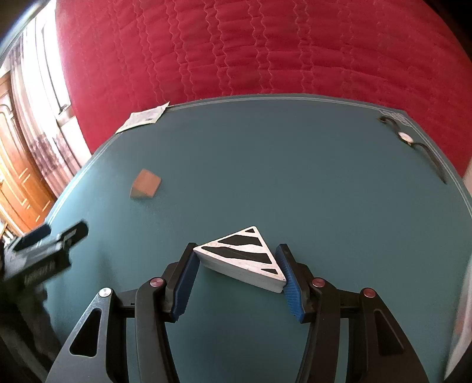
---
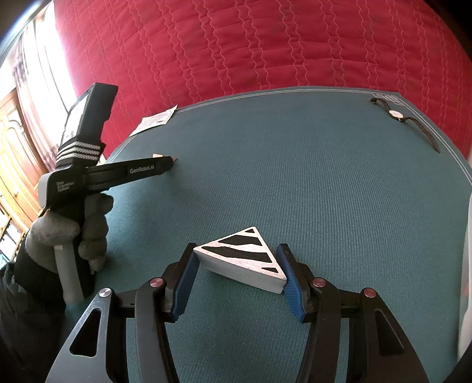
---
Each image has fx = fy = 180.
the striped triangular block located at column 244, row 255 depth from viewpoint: 3.9 in.
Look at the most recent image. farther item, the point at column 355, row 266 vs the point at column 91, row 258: The point at column 91, row 258.
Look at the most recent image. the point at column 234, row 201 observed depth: 6.8 in.
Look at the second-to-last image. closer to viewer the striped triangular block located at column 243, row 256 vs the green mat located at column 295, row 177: The striped triangular block.
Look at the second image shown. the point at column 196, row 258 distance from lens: 4.2 in.
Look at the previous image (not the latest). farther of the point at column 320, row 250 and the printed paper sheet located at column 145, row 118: The printed paper sheet located at column 145, row 118.
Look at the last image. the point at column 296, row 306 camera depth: 2.8 in.
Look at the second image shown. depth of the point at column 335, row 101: 10.9 in.
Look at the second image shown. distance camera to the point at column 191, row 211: 7.0 in.
